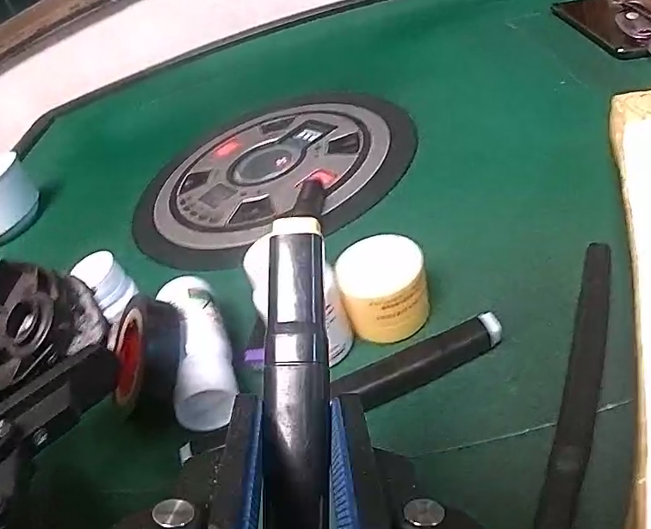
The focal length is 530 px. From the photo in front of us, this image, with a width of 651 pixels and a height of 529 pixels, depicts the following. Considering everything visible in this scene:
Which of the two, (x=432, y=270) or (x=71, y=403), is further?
(x=432, y=270)

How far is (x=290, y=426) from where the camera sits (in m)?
0.11

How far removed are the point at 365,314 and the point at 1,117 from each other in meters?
1.60

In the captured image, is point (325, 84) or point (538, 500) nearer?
point (538, 500)

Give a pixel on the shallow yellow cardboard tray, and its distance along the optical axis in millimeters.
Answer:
[638, 299], 171 millimeters

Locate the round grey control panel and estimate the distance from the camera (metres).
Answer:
[275,177], 0.384 metres

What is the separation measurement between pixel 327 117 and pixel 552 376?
300mm

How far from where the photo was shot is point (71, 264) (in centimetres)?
38.9

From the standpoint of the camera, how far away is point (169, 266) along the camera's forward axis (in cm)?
34.1

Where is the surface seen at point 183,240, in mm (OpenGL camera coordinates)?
(-98, 17, -357)

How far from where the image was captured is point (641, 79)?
355mm

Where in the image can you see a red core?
(133, 357)

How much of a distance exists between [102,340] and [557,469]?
16.1 centimetres

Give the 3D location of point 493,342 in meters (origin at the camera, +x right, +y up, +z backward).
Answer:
(0.072, -0.033, -0.218)

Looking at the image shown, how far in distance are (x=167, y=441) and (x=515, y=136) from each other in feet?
0.95

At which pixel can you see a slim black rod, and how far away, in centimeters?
(578, 376), 18.7 centimeters

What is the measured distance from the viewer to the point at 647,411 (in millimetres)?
139

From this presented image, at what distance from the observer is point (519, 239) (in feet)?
0.88

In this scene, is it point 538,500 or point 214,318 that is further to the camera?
point 214,318

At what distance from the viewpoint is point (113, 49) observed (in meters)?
1.31

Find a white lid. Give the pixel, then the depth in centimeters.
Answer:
(381, 259), 23.5 centimeters

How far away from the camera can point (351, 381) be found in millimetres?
216
